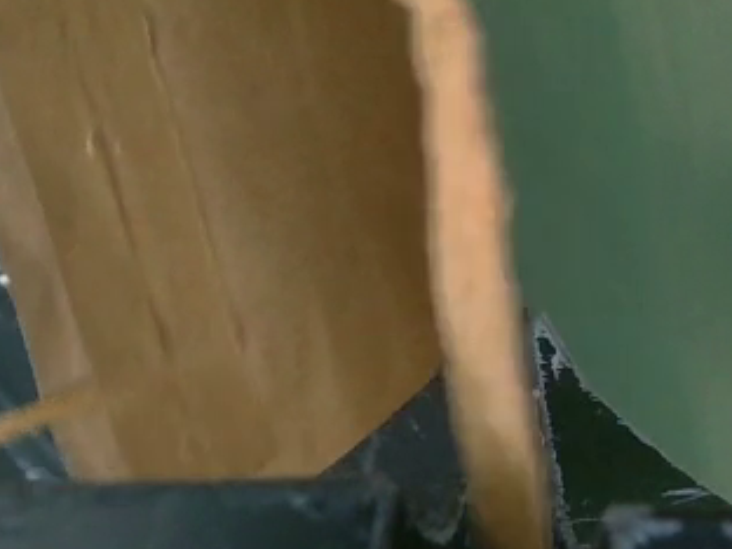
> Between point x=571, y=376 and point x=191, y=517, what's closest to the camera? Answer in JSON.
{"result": "point x=191, y=517"}
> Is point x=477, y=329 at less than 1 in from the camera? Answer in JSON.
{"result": false}
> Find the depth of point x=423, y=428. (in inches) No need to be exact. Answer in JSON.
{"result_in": 4}
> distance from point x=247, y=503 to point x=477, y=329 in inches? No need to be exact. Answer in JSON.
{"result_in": 2}
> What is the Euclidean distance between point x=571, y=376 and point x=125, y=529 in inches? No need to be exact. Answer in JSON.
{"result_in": 3}
